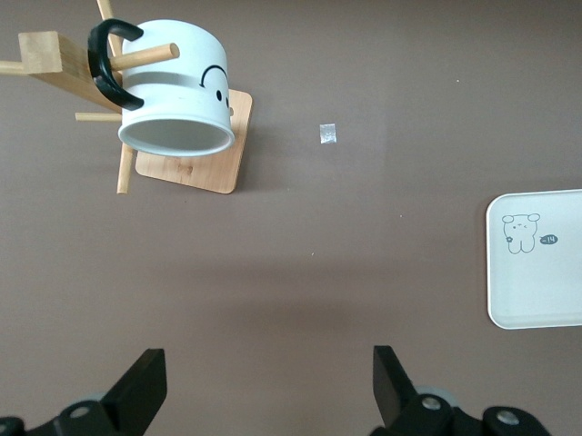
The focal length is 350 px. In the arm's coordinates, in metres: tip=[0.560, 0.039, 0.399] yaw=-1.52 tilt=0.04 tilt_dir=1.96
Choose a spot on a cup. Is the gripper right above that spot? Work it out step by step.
Cup: pixel (173, 100)
Where the gripper would land: (296, 235)
Gap right in the image ≈ -0.083 m
Gap up in the image ≈ 0.144 m
Image right, in the arm's axes = (cos(yaw), sin(yaw)) = (cos(-1.52), sin(-1.52)) = (0.051, -0.999)
Image up, in the arm's axes = (-sin(yaw), cos(yaw)) = (0.999, 0.051)
Move = gap right · image right + gap up · image up = -0.083 · (0.051, -0.999) + 0.144 · (0.999, 0.051) = (0.140, 0.090) m
New position = tip + move = (0.560, 0.039) + (0.140, 0.090) = (0.700, 0.129) m
Distance to move = √(0.140² + 0.090²) = 0.166 m
Lined up (within 0.02 m)? 0.166 ≥ 0.02, so no
